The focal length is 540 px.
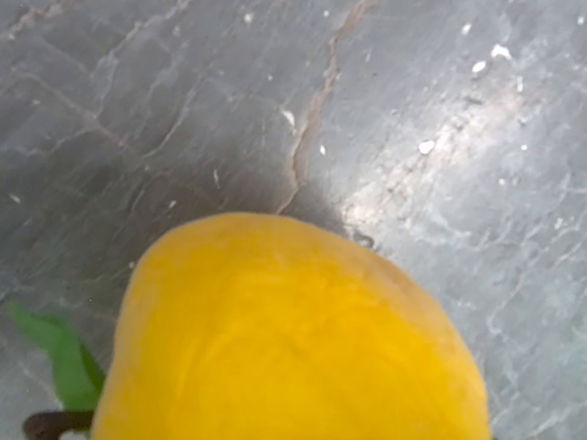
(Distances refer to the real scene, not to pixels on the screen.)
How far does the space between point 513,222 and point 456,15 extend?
0.170 ft

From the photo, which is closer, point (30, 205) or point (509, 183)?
point (30, 205)

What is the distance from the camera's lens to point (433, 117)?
0.430 ft

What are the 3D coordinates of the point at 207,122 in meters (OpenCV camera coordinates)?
(-0.020, -0.021, 0.120)

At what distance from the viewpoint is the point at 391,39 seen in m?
0.124

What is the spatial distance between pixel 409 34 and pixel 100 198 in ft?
0.260

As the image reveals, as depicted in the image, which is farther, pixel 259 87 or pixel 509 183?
pixel 509 183

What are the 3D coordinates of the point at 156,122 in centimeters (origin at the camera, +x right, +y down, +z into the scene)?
(-3.1, -2.1, 11.7)

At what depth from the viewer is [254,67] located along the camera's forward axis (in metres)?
0.119

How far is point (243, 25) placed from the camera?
4.55 inches

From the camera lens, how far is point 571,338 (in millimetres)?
158

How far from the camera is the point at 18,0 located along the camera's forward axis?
10.4 centimetres

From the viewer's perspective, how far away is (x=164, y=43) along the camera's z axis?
0.371 feet

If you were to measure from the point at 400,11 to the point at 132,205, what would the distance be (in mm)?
74

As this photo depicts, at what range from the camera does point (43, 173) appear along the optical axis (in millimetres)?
115

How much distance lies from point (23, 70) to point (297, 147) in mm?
62
